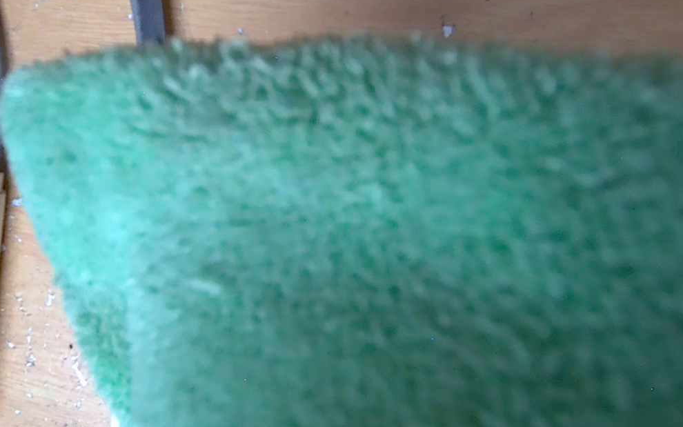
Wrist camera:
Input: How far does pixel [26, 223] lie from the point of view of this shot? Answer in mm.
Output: 210 millimeters
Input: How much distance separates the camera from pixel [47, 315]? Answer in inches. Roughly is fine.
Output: 9 inches
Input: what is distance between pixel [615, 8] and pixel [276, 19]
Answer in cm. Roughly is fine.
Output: 11 centimeters
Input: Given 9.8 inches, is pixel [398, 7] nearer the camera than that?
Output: yes
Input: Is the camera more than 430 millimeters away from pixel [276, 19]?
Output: no
